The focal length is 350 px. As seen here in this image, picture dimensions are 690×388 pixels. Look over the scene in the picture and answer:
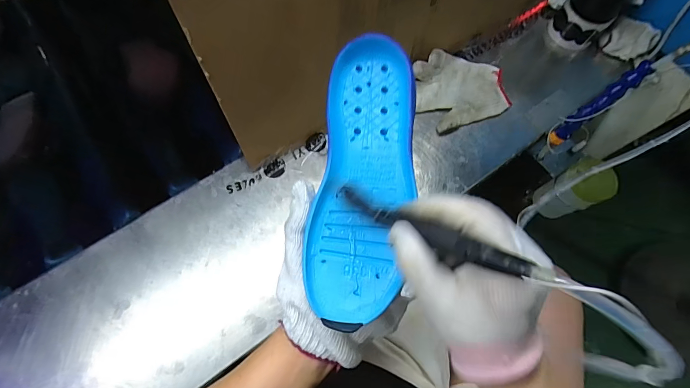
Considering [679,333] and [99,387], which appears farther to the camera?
[679,333]

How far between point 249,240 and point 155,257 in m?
0.13

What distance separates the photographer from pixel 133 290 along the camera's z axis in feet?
1.52

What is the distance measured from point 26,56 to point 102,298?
0.48m

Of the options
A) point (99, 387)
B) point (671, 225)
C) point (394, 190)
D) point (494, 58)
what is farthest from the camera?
point (671, 225)

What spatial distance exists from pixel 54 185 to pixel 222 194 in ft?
0.88

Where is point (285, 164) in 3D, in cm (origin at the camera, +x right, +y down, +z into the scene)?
(-8.9, -4.4, 51.9)

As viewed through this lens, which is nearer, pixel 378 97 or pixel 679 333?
pixel 378 97

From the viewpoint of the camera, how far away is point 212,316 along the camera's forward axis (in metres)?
0.46

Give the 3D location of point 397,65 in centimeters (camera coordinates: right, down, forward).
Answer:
(4.3, -10.7, 29.0)

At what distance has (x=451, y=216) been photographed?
0.20 meters

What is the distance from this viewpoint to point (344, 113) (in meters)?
0.29

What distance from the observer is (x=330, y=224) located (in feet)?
0.94

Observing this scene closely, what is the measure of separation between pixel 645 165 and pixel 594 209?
185 millimetres

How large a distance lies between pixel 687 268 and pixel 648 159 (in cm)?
34.0

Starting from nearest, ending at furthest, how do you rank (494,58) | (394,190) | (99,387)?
(394,190) → (99,387) → (494,58)

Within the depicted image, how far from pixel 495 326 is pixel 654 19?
61.6 centimetres

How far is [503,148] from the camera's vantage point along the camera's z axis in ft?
1.79

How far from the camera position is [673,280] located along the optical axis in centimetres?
106.1

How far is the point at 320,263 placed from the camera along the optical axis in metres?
0.28

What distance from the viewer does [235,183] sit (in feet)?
1.68

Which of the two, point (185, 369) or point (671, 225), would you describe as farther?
point (671, 225)

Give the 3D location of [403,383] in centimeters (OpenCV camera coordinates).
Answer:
(6.3, 20.2, 37.3)
